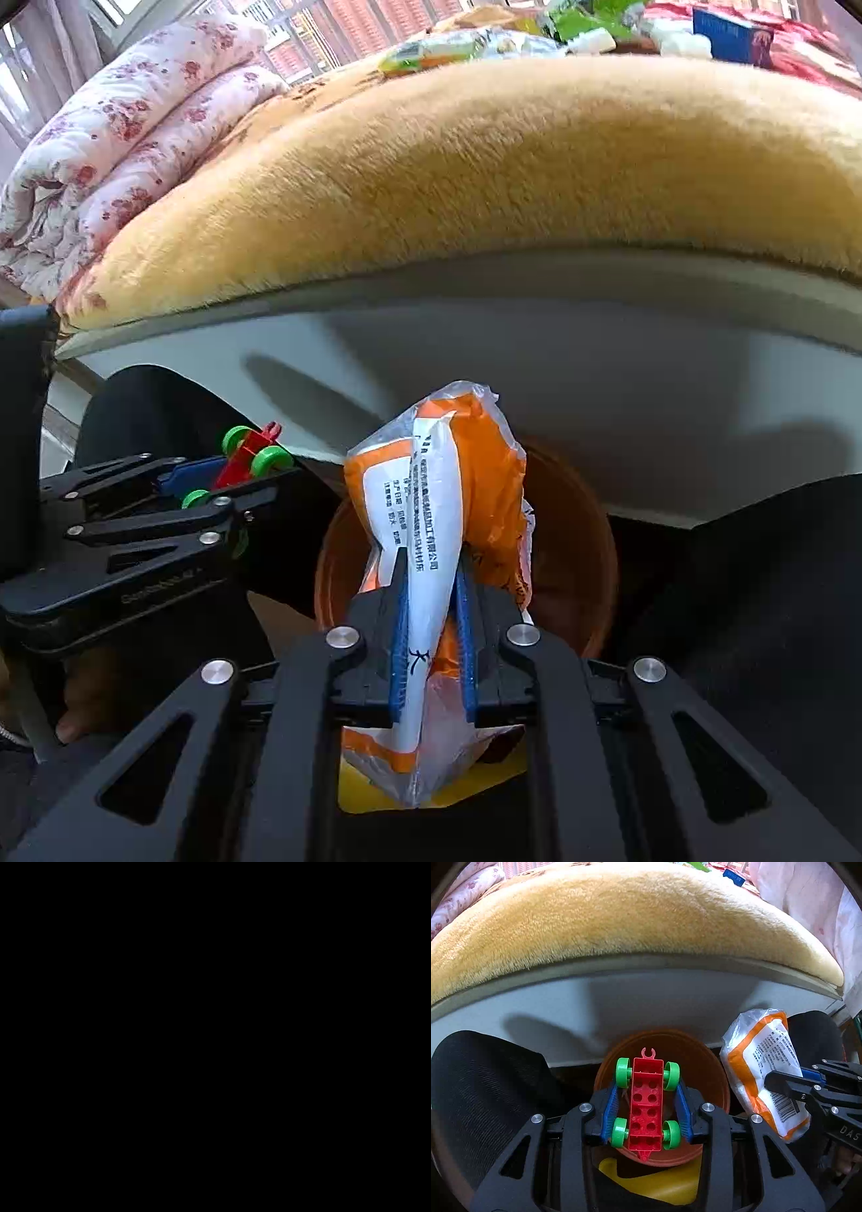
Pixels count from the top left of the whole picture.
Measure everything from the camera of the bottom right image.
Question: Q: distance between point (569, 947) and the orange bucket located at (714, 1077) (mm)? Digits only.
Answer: 308

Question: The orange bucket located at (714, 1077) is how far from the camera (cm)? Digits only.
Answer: 29.7

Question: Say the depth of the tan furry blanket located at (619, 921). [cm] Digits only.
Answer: 8.3

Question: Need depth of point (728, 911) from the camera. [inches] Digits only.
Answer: 3.5

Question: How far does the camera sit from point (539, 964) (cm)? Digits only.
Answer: 9.5

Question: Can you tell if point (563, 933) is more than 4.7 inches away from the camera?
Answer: no

